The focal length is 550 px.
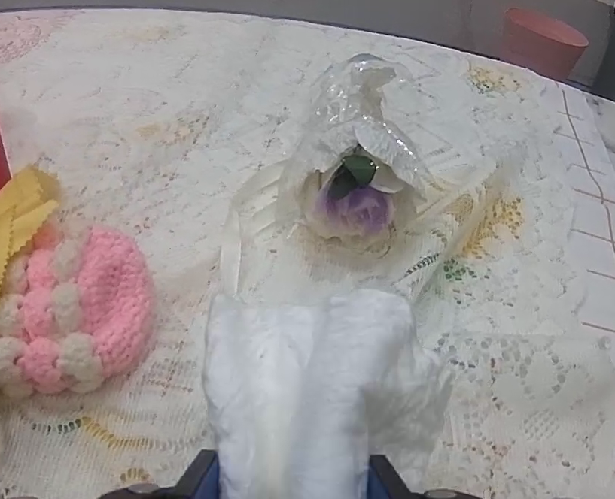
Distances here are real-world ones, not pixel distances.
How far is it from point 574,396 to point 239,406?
6.87 inches

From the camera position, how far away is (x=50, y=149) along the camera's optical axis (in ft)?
1.14

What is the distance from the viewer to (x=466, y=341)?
0.25 metres

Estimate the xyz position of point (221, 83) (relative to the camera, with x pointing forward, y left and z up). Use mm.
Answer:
(430, 66, 133)

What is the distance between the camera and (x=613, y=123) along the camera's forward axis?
48.7 centimetres

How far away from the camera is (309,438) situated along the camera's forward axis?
0.378ft

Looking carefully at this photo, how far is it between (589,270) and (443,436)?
0.16 meters

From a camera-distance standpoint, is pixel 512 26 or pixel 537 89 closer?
pixel 537 89

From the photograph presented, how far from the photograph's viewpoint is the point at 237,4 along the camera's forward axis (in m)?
1.59

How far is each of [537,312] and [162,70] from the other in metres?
0.34

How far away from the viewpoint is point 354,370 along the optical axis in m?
0.12

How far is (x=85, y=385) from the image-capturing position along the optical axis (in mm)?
213

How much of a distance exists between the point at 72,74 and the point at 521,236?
1.208 ft

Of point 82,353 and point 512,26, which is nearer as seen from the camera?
point 82,353

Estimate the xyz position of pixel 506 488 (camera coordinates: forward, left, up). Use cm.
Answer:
(20.9, -8.4, -9.7)

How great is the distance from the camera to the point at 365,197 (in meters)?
0.27

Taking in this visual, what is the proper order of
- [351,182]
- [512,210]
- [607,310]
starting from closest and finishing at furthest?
[351,182]
[607,310]
[512,210]
